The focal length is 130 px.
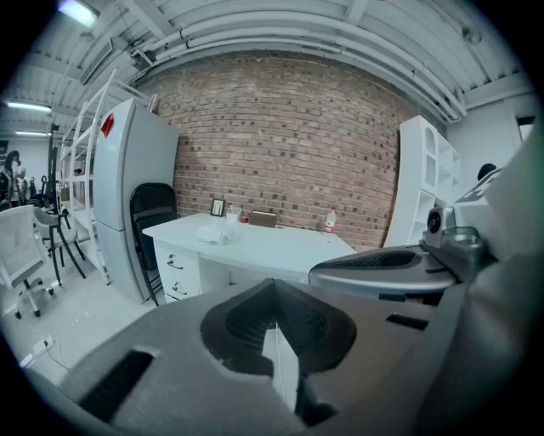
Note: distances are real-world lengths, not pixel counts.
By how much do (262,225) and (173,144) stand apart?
1050 mm

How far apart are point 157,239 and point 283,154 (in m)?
1.016

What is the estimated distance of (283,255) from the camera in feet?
1.841

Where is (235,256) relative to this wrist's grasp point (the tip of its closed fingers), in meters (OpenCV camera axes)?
(-0.156, 0.111, 0.391)

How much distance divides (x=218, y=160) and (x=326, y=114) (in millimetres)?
1019

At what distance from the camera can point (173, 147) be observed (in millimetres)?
885

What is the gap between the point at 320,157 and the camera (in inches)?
37.58

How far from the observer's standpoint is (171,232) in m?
0.581

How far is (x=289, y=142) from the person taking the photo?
37.27 inches

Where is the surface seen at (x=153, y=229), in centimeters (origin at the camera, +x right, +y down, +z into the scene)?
(-66.4, 7.2, 56.7)

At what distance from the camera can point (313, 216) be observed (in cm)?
104.8

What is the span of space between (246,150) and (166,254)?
92.9 cm

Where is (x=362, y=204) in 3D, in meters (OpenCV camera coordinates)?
(0.807, -0.105, 1.003)

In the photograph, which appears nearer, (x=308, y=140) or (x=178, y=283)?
(x=178, y=283)

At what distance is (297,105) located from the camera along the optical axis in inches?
34.55

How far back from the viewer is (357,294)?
66mm

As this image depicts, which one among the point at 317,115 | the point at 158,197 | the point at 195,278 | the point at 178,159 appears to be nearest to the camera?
the point at 195,278

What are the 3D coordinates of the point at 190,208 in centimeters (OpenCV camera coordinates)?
(-76.6, -7.9, 109.3)

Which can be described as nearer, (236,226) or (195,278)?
(195,278)

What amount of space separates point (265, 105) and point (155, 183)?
1.086 meters

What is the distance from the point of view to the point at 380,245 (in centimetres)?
106.0

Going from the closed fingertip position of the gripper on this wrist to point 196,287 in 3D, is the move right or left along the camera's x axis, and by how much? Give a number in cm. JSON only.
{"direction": "left", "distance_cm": 42.7}

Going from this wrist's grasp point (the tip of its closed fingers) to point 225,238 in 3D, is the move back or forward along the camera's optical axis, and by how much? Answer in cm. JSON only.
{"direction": "forward", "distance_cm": 45.5}

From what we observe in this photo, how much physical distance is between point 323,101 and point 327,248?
1207mm

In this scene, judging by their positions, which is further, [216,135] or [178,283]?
[216,135]

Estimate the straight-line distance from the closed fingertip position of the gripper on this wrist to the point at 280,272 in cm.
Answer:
40.2

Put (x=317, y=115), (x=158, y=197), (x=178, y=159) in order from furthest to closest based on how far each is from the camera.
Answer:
(x=178, y=159) > (x=317, y=115) > (x=158, y=197)
